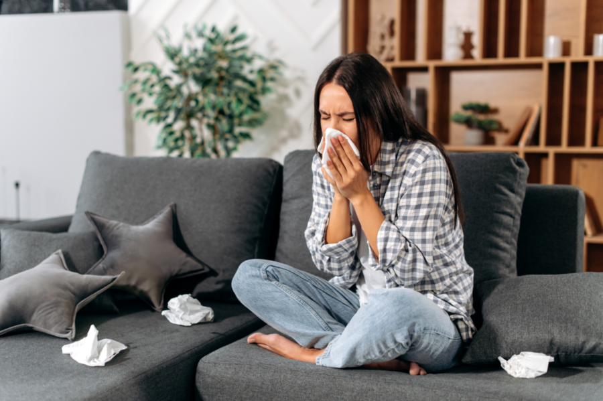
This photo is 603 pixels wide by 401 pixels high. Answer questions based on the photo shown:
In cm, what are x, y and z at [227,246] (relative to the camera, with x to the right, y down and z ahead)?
(-25, 15, 178)

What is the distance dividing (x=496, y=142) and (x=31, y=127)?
3.14 meters

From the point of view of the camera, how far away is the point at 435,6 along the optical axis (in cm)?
302

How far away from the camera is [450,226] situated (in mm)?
1295

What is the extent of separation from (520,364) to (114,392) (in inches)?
34.6

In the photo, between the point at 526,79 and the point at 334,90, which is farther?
the point at 526,79

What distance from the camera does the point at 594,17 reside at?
8.96ft

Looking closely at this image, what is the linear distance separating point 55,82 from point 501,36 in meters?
2.93

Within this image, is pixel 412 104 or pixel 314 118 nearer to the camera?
pixel 314 118

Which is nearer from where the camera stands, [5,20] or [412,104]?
[412,104]

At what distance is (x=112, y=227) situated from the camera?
173 centimetres

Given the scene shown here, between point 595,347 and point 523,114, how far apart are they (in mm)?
1958

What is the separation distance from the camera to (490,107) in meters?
3.03

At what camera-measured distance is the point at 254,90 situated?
10.8 ft

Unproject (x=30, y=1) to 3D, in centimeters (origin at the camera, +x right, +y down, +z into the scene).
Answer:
(-202, -148, 396)

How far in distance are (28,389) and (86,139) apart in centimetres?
290

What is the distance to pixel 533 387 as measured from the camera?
3.60 ft

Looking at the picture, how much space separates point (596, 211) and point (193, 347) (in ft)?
7.87

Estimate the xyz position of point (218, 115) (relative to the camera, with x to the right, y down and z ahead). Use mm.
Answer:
(-519, -534, 3332)

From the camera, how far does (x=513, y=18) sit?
2.92m

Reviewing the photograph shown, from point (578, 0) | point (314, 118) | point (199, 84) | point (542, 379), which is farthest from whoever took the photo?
point (199, 84)

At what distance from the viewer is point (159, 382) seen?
1244mm

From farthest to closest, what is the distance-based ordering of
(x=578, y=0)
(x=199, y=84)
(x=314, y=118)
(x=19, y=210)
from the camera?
(x=19, y=210), (x=199, y=84), (x=578, y=0), (x=314, y=118)
